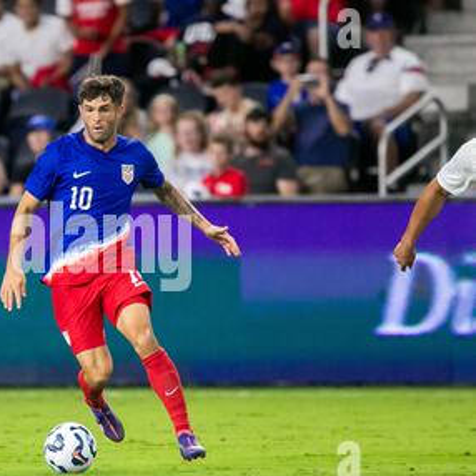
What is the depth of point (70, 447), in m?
11.219
